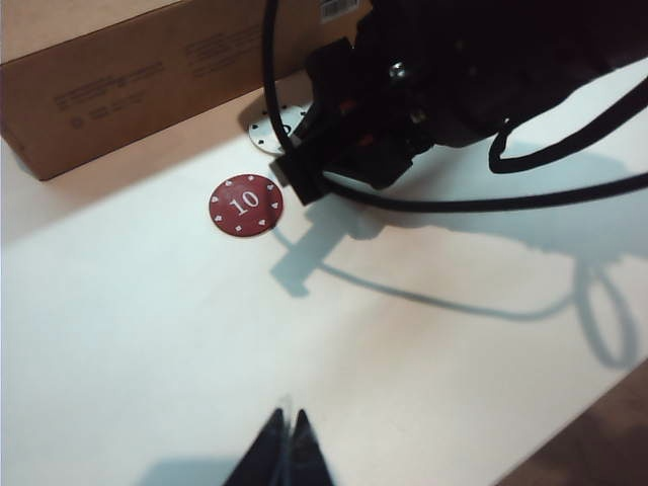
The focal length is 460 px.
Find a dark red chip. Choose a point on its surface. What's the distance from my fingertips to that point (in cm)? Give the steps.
Where the fingertips would meet: at (287, 428), depth ≈ 9.5 cm
Dark red chip: at (246, 205), depth ≈ 24.3 cm
Forward = object depth − fingertip depth = 24.3 − 9.5 = 14.8 cm
Right of the fingertips ≈ -3.6 cm
Down from the fingertips ≈ -5.9 cm
Straight-line distance = √(forward² + right² + down²) = √(14.8² + (-3.6)² + (-5.9)²) = 16.3 cm
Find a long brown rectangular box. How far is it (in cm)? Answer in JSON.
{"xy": [84, 96], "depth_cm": 23.2}
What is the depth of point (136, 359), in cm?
20.4
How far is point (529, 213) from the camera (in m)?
0.244
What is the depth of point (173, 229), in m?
0.238
